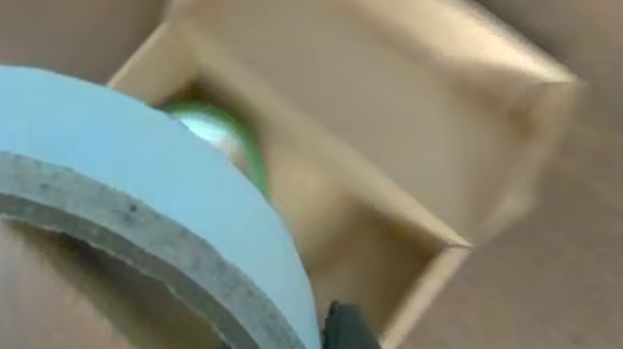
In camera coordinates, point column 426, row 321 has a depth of 409 millimetres.
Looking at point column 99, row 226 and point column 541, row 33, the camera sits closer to point column 99, row 226.
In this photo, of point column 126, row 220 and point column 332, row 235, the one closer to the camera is point column 126, row 220.
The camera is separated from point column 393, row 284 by 414 millimetres.
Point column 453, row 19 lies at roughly 403 millimetres from the camera.
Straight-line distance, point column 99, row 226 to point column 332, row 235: 357 millimetres.
